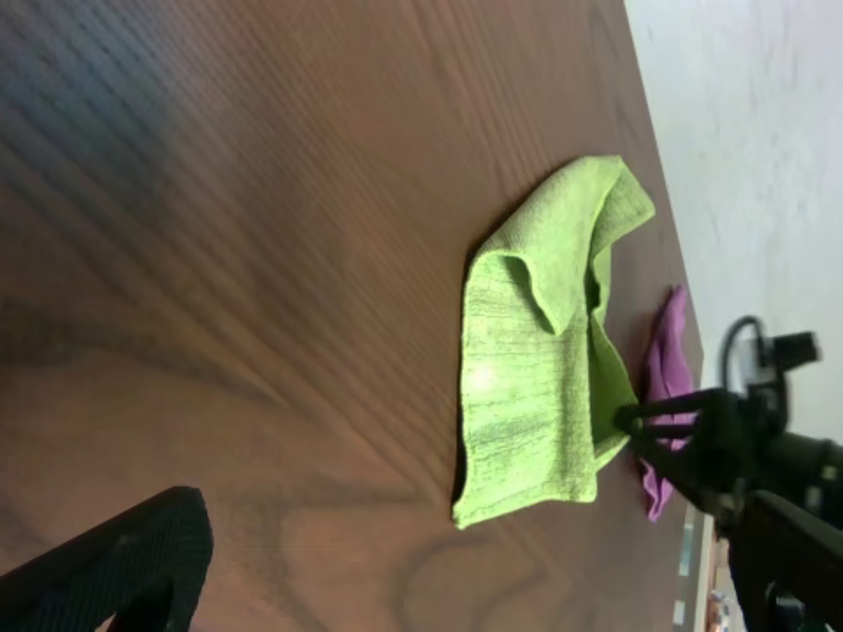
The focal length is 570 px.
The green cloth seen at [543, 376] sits 0.293 meters from the gripper's fingertips.
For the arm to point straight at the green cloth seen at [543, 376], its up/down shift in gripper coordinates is 0.132 meters down.
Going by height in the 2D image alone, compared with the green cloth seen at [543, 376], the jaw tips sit lower.
